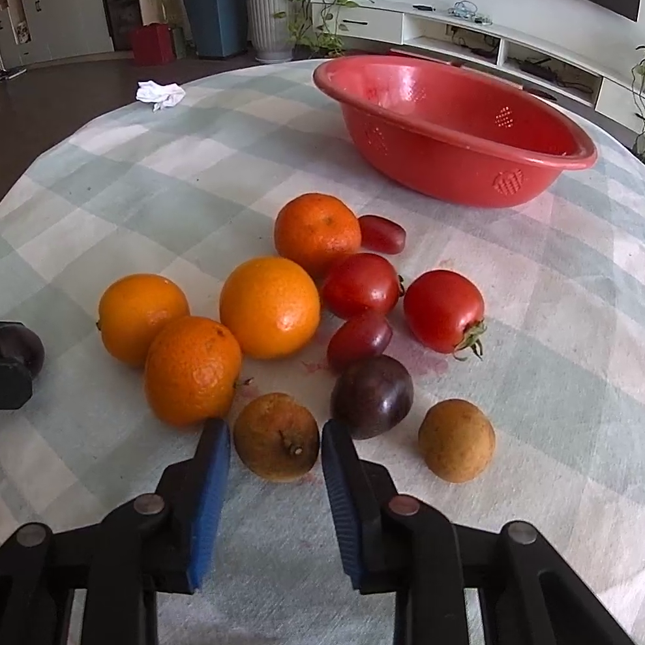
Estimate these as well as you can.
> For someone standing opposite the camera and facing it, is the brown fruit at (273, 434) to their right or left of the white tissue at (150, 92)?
left
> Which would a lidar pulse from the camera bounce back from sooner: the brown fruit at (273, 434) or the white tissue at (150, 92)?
the brown fruit
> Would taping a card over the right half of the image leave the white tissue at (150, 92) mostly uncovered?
yes
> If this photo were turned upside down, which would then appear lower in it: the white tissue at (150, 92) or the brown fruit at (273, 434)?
the white tissue
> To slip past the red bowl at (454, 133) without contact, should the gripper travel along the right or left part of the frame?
left
